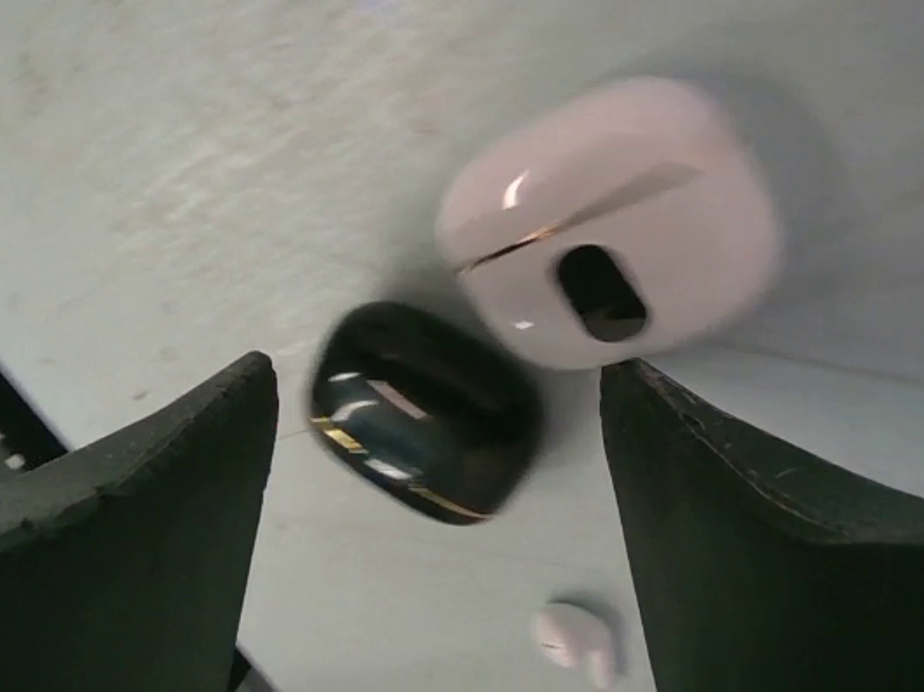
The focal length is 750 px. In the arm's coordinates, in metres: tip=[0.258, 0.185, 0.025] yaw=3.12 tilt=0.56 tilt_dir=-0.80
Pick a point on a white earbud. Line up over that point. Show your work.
White earbud: pixel (572, 635)
Spot straight below the gripper: (447, 348)
Gap right in the image ≈ 0.031 m
Gap up in the image ≈ -0.086 m
Image right, in the arm's axes = (cos(yaw), sin(yaw)) = (cos(3.12), sin(3.12)) = (-1.000, 0.022)
Image up, in the arm's axes = (-sin(yaw), cos(yaw)) = (-0.022, -1.000)
Move = gap right × image right + gap up × image up = 0.031 × (-1.000, 0.022) + (-0.086) × (-0.022, -1.000) = (-0.029, 0.087) m
Target = tip + move = (0.258, 0.185) + (-0.029, 0.087) = (0.229, 0.272) m
Length of the move = √((-0.029)² + 0.087²) = 0.092 m
Lined up to begin with (within 0.02 m)? 0.092 ≥ 0.02, so no
